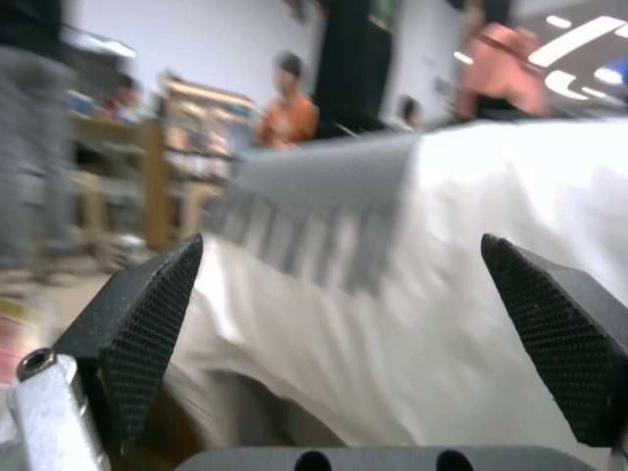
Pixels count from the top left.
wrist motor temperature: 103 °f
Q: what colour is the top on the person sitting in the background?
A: it's orange.
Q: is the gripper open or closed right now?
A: the gripper is open.
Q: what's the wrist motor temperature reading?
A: 103 °f
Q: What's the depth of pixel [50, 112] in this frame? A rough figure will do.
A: ~1448 mm
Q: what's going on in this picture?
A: it's a blurry, low view of a busy indoor space with a large white draped cloth in front of the gripper and a few people in the background.
